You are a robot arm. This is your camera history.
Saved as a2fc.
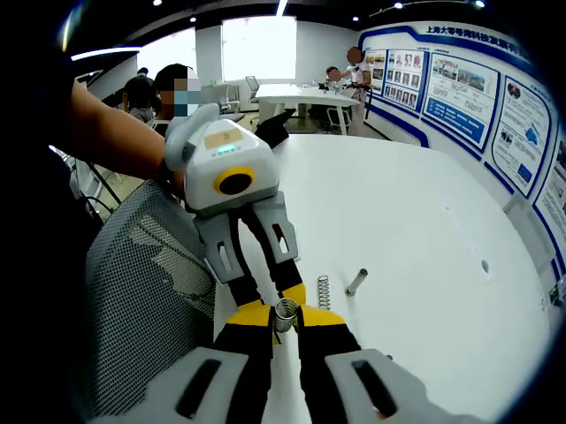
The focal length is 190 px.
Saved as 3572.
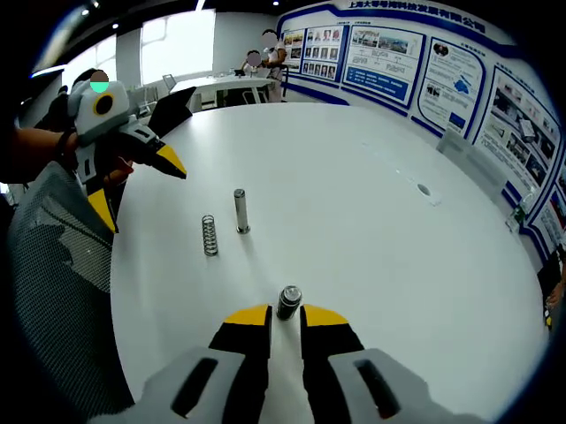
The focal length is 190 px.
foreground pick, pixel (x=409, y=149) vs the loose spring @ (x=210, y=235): the loose spring @ (x=210, y=235)
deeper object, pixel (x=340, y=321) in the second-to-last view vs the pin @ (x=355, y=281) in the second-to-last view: the pin @ (x=355, y=281) in the second-to-last view
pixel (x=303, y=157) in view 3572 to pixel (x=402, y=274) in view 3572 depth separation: 0.17 m
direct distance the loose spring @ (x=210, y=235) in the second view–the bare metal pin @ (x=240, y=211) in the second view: 0.05 m
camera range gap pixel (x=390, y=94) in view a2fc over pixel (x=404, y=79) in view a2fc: 0.50 m
